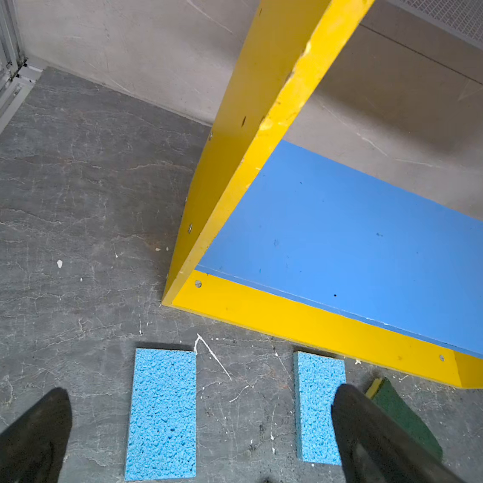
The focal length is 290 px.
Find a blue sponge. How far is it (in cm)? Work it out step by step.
Location: (162, 405)
Endpoints: (130, 414), (195, 414)
Size in the image = 195 - 130 = 65 px
True size ≈ 7.4 cm
Depth = focal length · true size / size in the image = 290 · 7.4 / 65 = 33.0 cm
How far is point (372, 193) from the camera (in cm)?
38.6
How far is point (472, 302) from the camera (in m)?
0.353
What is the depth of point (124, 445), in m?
0.315
